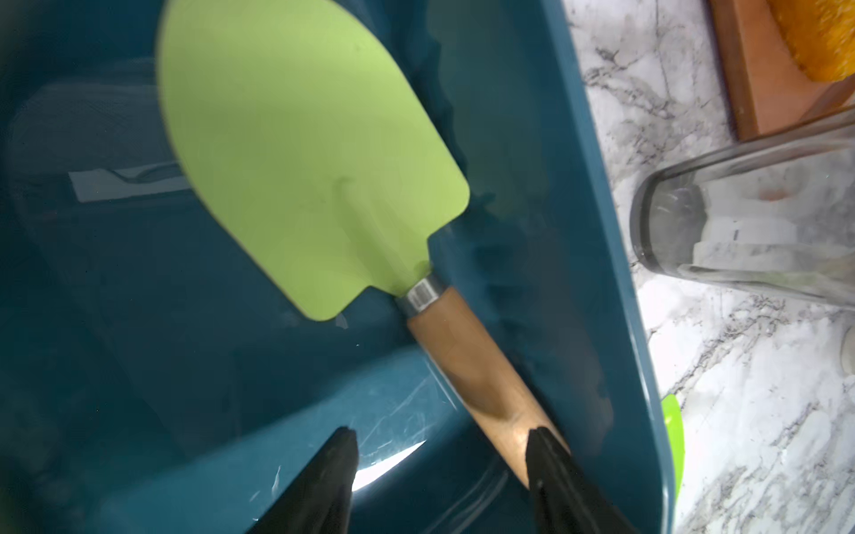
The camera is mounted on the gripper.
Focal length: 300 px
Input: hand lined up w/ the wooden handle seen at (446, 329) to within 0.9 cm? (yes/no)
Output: No.
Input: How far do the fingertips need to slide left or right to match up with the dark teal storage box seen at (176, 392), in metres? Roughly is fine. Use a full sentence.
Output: Centering the tool tip on the dark teal storage box seen at (176, 392) calls for a sideways translation of 0.08 m left.
